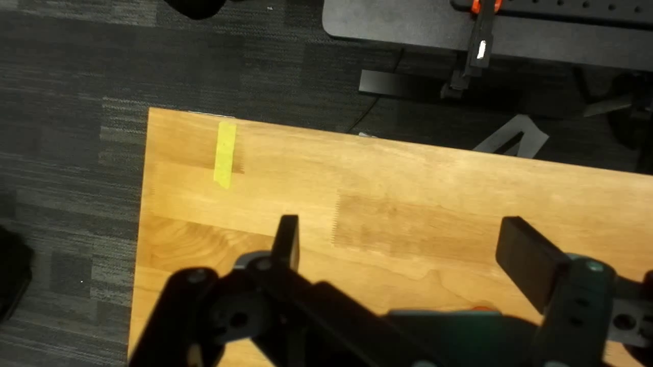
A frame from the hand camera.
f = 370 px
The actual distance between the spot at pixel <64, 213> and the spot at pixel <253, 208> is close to 1.38 metres.
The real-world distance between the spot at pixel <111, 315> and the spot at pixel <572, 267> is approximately 1.75 metres.
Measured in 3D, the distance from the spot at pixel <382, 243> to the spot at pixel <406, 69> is 0.90 metres.
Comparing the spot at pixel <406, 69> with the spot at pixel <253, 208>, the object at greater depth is the spot at pixel <406, 69>.
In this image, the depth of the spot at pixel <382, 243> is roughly 0.48 metres.
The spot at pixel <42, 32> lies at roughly 1.47 metres from the camera.
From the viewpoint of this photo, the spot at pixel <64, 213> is 1.51 metres away.
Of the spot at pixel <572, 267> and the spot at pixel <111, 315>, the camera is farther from the spot at pixel <111, 315>.
